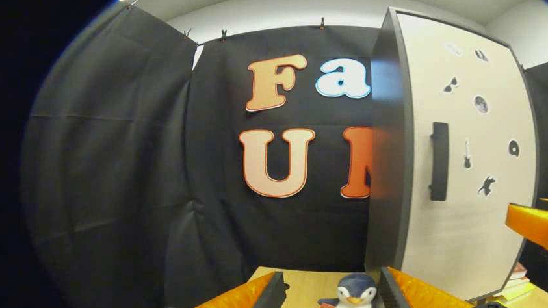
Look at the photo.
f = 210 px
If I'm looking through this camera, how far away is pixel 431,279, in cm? about 25.4 cm
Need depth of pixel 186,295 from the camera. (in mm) about 693 mm
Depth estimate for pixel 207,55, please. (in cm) about 104.9 cm
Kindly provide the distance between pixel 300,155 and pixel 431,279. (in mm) about 685 mm
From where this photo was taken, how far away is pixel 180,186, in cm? about 87.5 cm
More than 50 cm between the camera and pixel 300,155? yes
